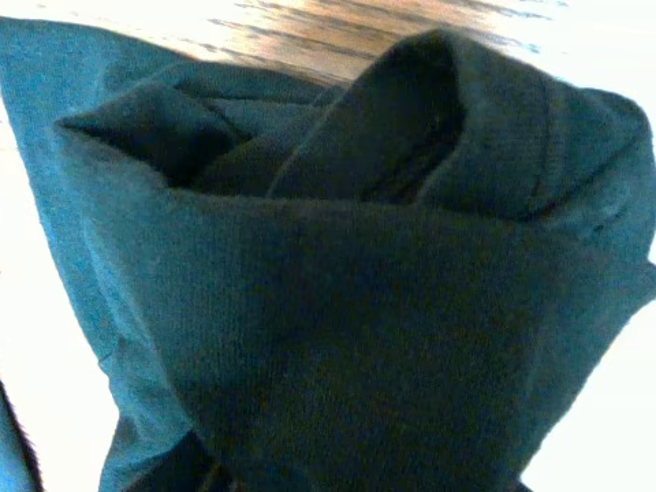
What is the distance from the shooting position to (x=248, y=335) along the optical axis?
6.4cm

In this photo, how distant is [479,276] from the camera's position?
6.4 centimetres

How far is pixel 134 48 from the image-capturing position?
0.331 feet

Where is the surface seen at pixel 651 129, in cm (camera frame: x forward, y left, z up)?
(7.4, -5.5, 2.0)

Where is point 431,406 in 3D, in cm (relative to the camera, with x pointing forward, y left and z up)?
(6.3, -1.5, -2.3)

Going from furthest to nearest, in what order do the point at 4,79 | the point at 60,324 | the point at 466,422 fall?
1. the point at 60,324
2. the point at 4,79
3. the point at 466,422

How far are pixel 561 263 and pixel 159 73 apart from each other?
0.088 m

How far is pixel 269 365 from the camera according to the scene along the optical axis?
0.064m

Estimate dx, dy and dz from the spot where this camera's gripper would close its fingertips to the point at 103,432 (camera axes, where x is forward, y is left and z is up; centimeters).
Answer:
(4.7, 7.3, -2.6)

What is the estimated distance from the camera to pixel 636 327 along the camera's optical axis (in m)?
0.083

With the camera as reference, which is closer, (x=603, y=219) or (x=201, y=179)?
(x=603, y=219)

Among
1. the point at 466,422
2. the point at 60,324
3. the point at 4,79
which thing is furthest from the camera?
the point at 60,324

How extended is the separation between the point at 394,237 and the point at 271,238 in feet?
0.058

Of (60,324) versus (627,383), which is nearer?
(627,383)

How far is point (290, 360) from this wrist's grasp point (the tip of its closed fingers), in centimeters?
3.6

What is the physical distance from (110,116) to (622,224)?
0.324ft

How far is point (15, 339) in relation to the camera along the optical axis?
0.144 metres

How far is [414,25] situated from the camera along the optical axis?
0.082 metres

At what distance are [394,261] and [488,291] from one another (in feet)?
0.048

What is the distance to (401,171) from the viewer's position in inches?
3.14

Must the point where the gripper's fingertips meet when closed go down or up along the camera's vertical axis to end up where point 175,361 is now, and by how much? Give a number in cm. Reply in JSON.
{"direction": "up", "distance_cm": 1.7}

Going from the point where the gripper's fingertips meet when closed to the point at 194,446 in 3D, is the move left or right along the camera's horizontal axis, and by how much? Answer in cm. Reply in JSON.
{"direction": "left", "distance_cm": 2.0}

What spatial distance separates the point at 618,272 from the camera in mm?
73

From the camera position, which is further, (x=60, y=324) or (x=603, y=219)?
(x=60, y=324)

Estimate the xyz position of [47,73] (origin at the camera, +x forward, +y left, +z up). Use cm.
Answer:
(10.8, 6.9, 4.2)

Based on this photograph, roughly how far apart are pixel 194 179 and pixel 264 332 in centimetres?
4.4

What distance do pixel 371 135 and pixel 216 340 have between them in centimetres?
4.4
